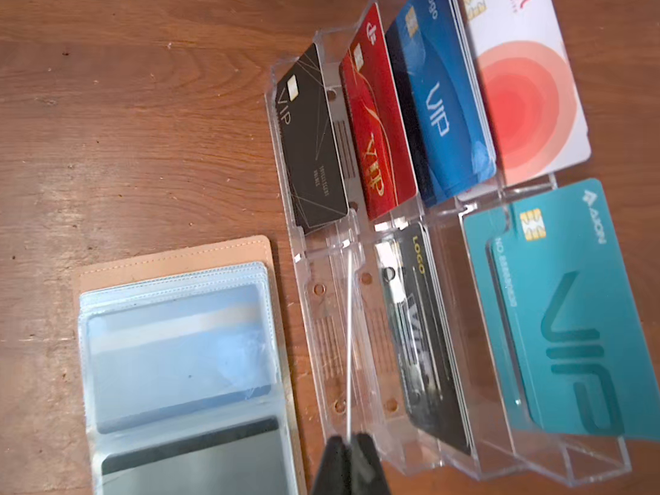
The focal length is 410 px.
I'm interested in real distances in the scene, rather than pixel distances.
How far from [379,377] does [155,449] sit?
11.9cm

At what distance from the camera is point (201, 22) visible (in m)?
0.253

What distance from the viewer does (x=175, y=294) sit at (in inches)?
8.75

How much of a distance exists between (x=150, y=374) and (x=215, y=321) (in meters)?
0.039

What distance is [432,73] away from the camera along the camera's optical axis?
17.6 cm

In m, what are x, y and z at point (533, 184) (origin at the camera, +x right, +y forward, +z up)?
(0.081, 0.157, 0.024)

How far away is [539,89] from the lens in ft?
0.500

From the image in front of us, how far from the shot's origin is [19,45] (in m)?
0.242

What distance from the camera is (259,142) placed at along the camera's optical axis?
247mm

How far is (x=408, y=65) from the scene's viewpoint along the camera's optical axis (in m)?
0.193

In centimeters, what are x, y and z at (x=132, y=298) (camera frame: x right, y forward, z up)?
(-10.3, 22.1, -2.4)

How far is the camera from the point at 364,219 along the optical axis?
223 millimetres

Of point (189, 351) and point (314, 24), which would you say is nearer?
point (189, 351)

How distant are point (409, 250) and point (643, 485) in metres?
0.212

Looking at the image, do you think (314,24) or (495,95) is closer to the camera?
(495,95)

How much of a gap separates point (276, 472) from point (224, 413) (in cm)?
3.9

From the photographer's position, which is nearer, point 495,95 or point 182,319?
point 495,95
